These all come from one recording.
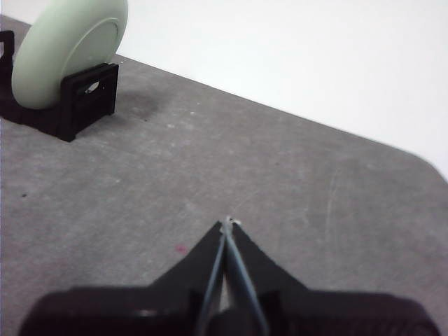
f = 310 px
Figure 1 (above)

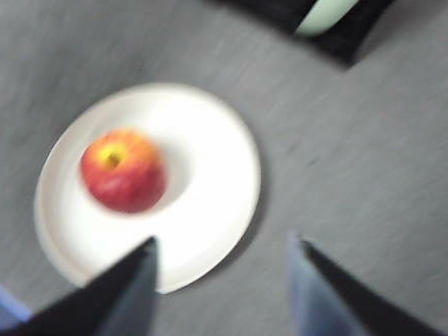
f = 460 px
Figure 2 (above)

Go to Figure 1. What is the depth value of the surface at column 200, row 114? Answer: 23.6 inches, roughly.
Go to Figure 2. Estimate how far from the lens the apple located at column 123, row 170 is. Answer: Depth: 15.0 inches.
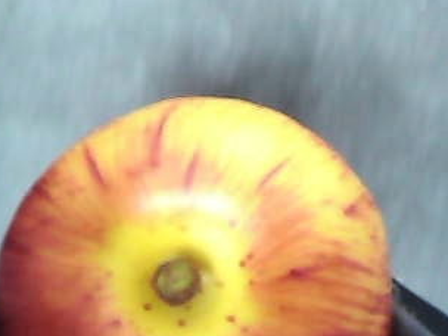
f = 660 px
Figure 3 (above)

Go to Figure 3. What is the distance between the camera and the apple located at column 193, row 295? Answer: Somewhere near 3.8 inches.
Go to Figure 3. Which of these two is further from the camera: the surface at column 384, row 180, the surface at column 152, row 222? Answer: That's the surface at column 384, row 180.
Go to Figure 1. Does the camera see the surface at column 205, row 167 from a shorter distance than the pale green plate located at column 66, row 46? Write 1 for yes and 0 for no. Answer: 0
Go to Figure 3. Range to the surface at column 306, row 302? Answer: The depth is 3.9 inches.
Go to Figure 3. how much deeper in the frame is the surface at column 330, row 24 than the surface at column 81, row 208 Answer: The surface at column 330, row 24 is 2.6 inches farther back.
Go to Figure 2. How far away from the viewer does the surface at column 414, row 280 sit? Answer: Looks like 15.5 inches.
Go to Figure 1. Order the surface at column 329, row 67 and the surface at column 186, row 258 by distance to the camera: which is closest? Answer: The surface at column 186, row 258 is the nearer one.
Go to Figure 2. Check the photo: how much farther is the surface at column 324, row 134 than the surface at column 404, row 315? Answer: That's about 14.5 inches.
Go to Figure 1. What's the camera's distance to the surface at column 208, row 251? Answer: I'd say 3.9 inches.
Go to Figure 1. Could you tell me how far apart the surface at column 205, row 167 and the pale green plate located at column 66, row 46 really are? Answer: Just about 8.6 inches.
